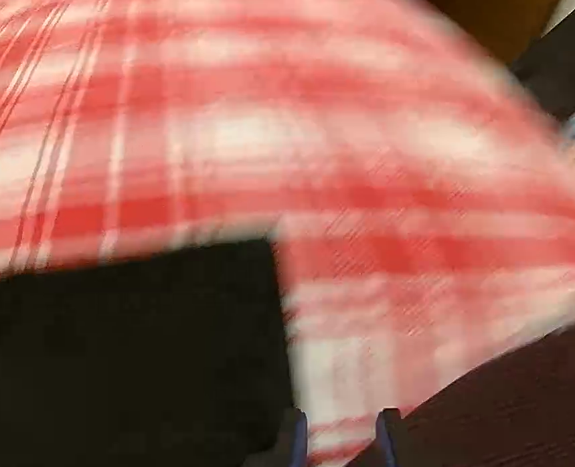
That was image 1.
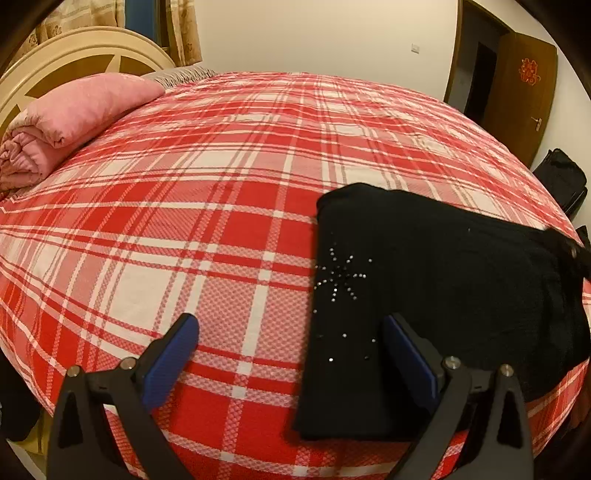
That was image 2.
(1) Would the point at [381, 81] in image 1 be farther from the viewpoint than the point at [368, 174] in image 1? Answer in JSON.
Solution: {"value": true}
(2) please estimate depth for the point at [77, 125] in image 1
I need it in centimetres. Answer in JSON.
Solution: {"value_cm": 28.9}
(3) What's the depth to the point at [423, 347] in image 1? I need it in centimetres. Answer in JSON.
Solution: {"value_cm": 19.3}
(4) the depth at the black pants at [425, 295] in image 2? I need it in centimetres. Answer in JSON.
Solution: {"value_cm": 11.3}
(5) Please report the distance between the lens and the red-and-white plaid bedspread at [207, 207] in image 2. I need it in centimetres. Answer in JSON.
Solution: {"value_cm": 17.4}
